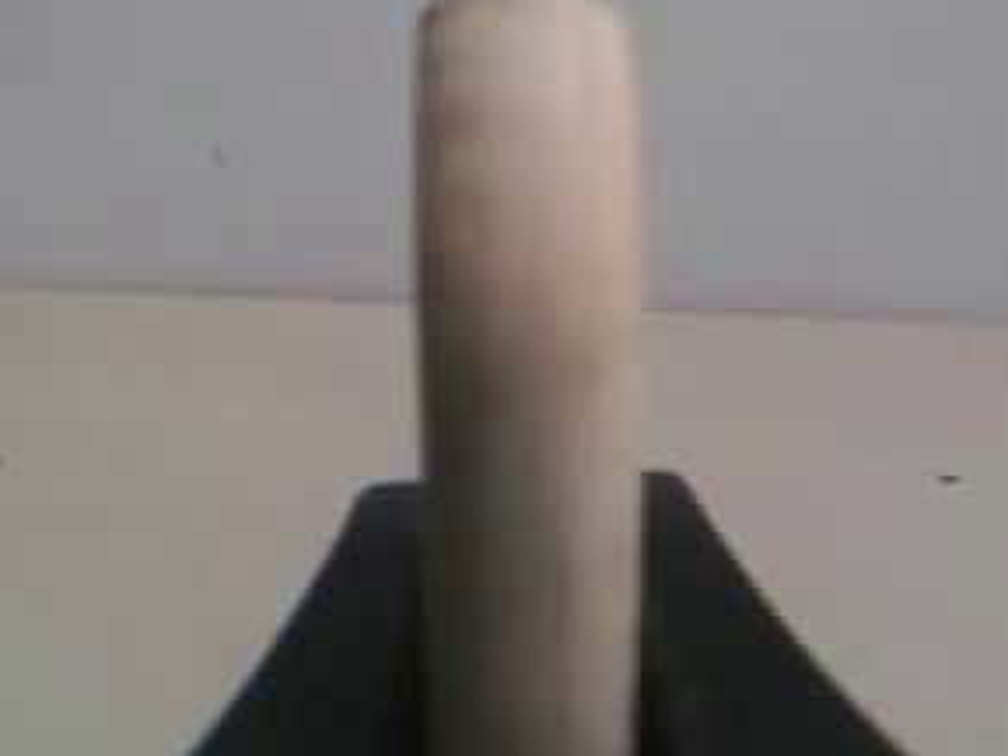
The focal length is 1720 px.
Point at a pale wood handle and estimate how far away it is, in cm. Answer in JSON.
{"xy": [526, 117], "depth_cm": 8.1}
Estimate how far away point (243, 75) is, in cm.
44.6
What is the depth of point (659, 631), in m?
0.09
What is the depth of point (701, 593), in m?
0.10
